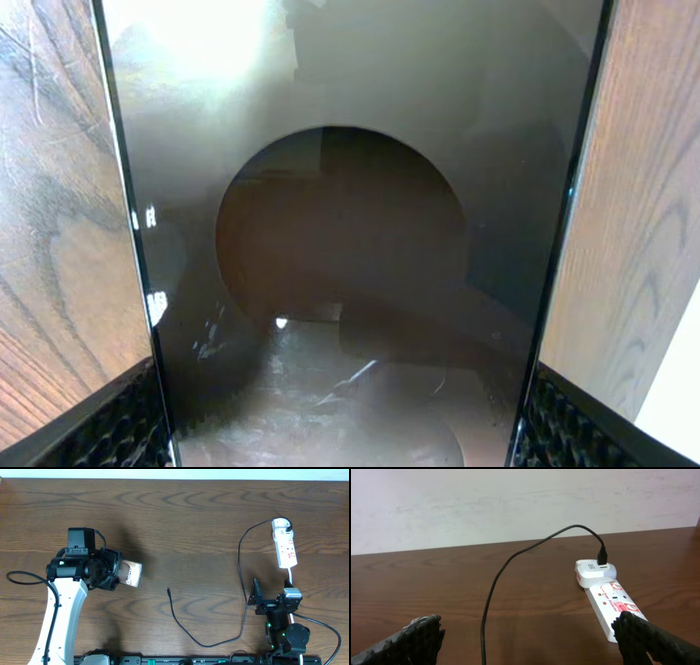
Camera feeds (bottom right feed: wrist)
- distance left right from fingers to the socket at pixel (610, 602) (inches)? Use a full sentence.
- For the fingers to line up with the socket at pixel (610, 602), the hand should shift 5.6 in right.
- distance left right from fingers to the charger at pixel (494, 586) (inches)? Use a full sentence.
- For the fingers to line up with the charger at pixel (494, 586), the hand should shift 2.8 in left.
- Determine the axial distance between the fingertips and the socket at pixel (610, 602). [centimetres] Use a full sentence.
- Ignoring sideways offset, the socket at pixel (610, 602) is ahead of the fingertips along the gripper's pointing direction by 17.2 cm.
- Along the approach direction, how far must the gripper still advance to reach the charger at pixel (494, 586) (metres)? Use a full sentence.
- The axial distance from the jaws to the charger at pixel (494, 586) is 0.284 m.
